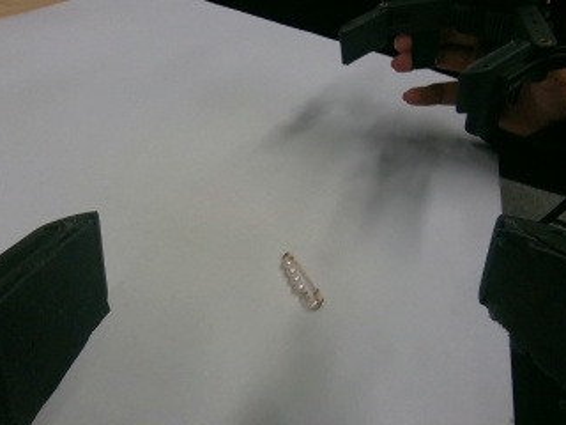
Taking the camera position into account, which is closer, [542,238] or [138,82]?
[542,238]

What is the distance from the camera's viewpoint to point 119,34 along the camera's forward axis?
1.319 ft

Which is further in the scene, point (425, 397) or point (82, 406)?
point (425, 397)

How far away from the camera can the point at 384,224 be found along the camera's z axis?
0.261 meters

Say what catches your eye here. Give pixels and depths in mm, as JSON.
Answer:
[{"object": "pin", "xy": [301, 282], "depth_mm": 210}]

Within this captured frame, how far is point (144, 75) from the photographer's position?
34.6 cm

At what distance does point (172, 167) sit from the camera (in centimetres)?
25.9

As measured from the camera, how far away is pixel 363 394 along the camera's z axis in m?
0.174

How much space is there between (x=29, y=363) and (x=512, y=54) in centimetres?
23.5

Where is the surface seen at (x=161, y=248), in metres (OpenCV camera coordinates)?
(-0.067, 0.020, 0.208)

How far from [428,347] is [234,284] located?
104 mm

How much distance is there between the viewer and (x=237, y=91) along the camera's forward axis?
358 millimetres

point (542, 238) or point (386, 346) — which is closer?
point (542, 238)

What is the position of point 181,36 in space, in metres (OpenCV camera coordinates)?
(-0.116, -0.200, 0.428)

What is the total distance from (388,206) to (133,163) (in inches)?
7.02

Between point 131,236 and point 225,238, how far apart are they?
53 mm

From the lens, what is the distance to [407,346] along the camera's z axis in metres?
0.197

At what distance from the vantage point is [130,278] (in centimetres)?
19.0
